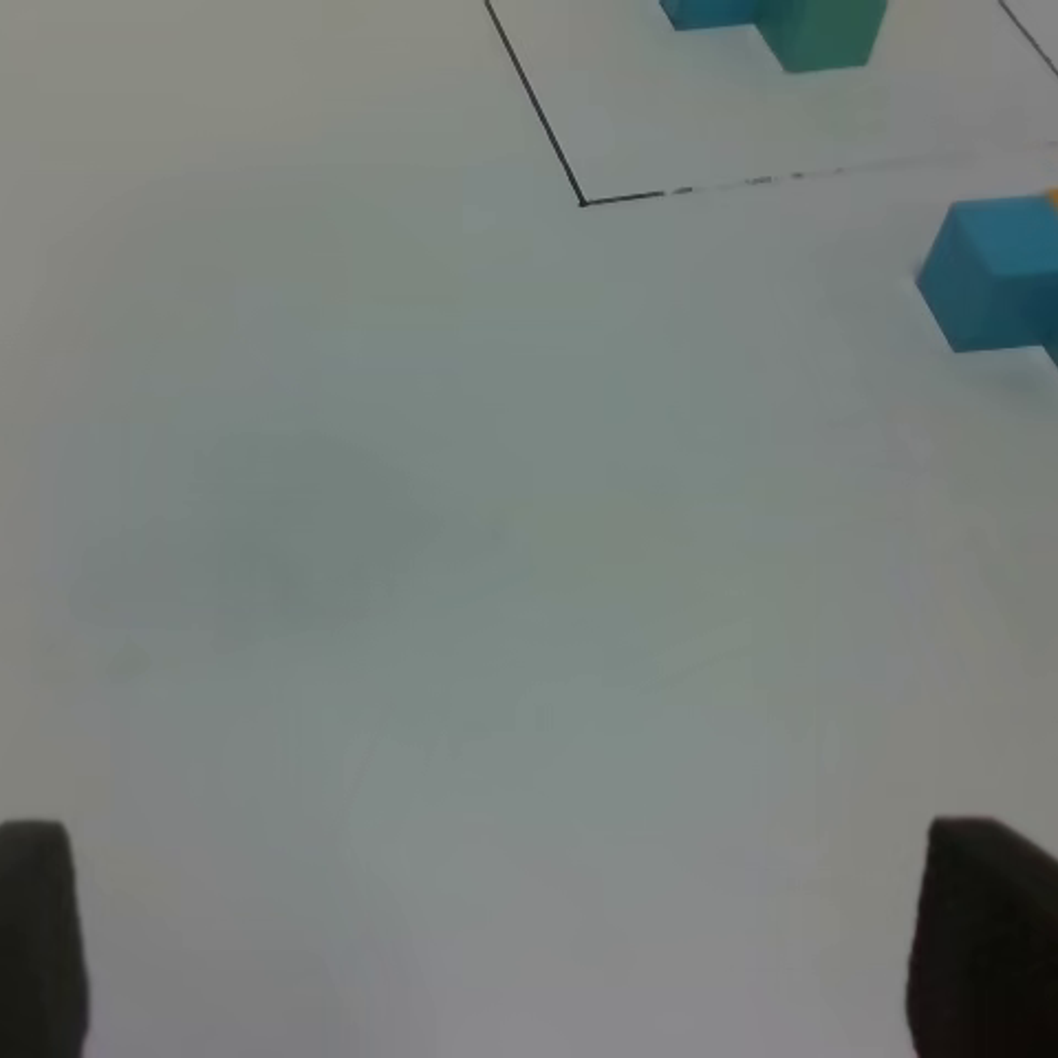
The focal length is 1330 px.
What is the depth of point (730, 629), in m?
0.409
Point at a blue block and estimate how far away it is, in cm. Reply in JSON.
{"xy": [1003, 274], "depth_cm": 46.2}
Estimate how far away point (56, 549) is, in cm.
40.7
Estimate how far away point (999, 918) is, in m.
0.105
